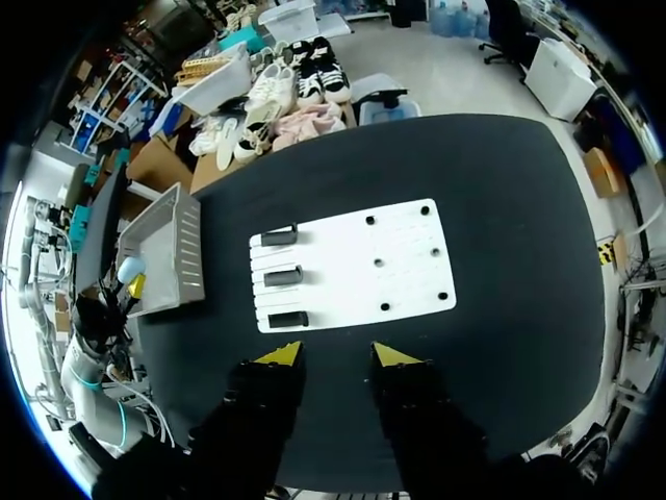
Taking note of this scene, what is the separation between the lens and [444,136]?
0.30 metres

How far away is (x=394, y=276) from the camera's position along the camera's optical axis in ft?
0.95

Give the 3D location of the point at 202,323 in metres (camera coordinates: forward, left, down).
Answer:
(0.366, 0.270, 0.123)

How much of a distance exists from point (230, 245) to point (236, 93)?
95.5 centimetres

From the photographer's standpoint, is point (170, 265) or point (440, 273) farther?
point (170, 265)

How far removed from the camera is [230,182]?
1.293 feet

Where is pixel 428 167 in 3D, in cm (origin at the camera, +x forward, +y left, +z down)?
(30.5, -14.4, -15.0)

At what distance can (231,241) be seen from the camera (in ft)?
1.22

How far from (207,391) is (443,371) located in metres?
0.45

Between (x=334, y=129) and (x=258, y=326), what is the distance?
0.53 meters

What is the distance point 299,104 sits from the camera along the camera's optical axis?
652 mm

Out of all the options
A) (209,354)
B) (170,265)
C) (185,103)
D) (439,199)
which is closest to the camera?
(439,199)

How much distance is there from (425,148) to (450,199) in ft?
0.33

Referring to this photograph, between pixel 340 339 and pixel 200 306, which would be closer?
pixel 340 339

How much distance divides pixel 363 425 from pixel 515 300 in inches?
12.01

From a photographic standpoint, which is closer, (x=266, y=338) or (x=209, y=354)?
(x=266, y=338)

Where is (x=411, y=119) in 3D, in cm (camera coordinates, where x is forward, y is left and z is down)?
(32.4, -13.4, -26.0)

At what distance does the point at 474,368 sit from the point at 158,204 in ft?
2.23

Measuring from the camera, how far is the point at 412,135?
12.54 inches

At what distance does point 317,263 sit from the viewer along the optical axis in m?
0.32

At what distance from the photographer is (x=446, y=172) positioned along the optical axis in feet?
0.98

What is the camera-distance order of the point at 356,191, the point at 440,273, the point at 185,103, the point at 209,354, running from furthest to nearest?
the point at 185,103 > the point at 209,354 > the point at 356,191 > the point at 440,273

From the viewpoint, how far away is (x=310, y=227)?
0.33 m
